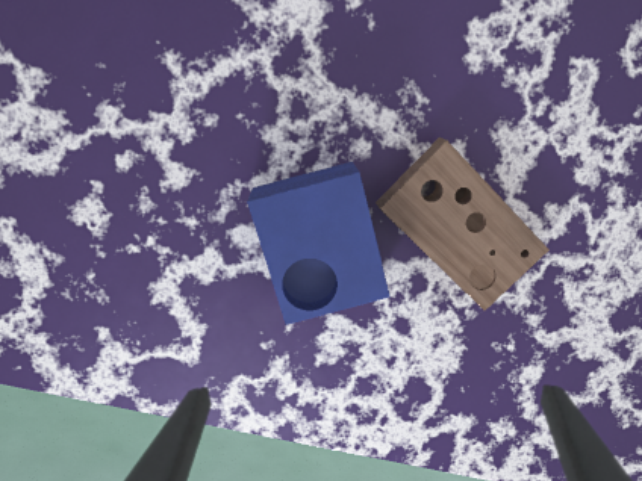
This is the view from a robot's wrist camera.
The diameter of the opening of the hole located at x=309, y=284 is 0.040 m.
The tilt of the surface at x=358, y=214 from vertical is 90 deg.
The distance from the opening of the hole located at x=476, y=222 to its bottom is 0.009 m.
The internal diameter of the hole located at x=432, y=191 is 0.017 m.
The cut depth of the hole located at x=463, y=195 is 0.022 m.
